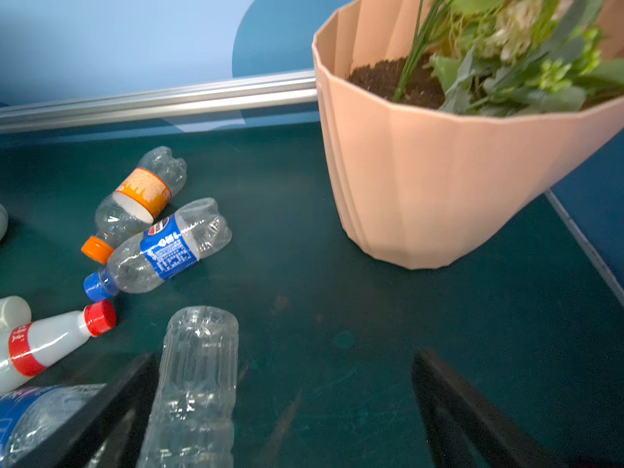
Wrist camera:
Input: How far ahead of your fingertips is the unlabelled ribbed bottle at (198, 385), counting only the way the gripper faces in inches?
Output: Approx. 2.2 in.
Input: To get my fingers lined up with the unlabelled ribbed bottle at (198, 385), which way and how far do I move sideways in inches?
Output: 2.1 in left.
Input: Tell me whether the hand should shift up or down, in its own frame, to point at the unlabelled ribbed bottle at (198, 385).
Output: Down.
